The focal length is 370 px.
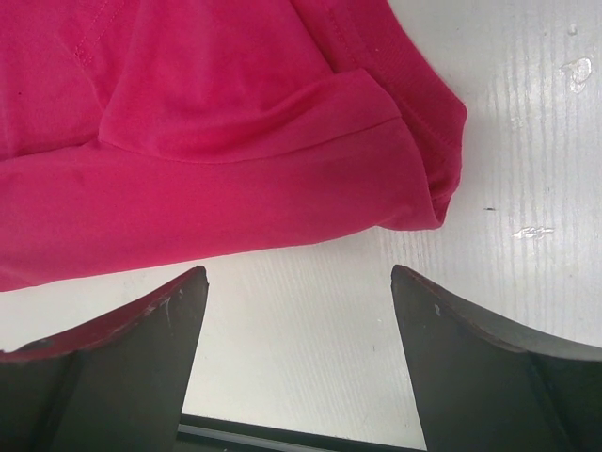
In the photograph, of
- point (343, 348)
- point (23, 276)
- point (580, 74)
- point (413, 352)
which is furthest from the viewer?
point (23, 276)

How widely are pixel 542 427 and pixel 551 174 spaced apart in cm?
15.9

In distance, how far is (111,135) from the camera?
0.798 feet

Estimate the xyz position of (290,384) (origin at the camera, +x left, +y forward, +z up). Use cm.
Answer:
(0.9, 29.8, -12.3)

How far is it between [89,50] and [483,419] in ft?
0.979

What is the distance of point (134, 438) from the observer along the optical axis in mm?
85

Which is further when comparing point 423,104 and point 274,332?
point 274,332

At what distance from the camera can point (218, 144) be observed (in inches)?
8.64

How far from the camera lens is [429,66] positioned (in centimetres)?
17.8

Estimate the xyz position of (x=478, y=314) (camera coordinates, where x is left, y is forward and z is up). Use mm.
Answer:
(-45, 92, -20)

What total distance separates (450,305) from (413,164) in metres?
0.103

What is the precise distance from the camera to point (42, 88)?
0.277m

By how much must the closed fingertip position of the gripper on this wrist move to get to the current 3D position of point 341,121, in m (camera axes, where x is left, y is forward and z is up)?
(-0.023, 0.039, 0.077)

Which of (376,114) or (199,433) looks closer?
(376,114)

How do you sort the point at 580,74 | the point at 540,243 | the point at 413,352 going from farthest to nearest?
the point at 540,243, the point at 580,74, the point at 413,352

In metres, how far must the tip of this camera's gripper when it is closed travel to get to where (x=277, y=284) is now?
0.119

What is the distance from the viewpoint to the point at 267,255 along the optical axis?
0.851 ft

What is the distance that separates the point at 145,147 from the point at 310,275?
141 millimetres

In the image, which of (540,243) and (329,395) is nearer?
(540,243)

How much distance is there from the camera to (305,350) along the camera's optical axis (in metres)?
0.279

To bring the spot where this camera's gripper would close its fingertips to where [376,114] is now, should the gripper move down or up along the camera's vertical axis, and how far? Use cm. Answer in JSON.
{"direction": "up", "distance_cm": 7.9}

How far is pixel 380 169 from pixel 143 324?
0.142 metres

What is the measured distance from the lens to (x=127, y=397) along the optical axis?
0.081 meters

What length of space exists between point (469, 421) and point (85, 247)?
0.334m

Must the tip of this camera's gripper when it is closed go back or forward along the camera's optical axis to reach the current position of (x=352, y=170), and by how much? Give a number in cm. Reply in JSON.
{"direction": "forward", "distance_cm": 4.7}

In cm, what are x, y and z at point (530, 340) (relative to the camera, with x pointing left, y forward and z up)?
(-4.7, 7.4, -2.2)

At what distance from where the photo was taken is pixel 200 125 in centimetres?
21.8
